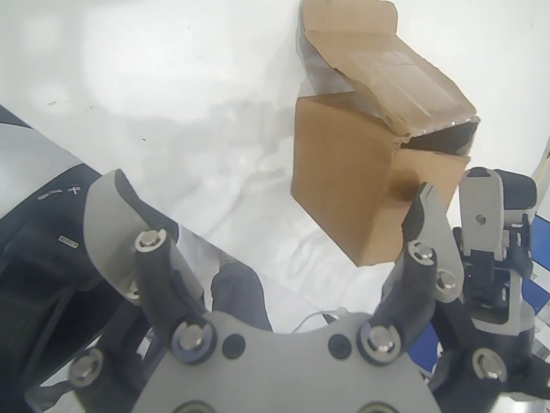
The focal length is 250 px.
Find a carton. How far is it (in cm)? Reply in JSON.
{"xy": [366, 147], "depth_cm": 12.5}
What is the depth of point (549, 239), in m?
3.740
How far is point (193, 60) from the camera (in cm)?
12.4
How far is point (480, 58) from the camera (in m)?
0.247
